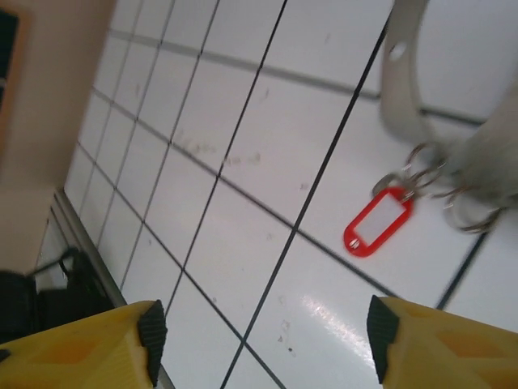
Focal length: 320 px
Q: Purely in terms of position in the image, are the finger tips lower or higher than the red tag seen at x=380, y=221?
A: Lower.
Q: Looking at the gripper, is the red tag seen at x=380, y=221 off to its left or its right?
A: Right.
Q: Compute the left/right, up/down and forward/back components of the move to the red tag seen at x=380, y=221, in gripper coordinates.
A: Right: 6.9 cm, down: 2.4 cm, forward: 9.4 cm.
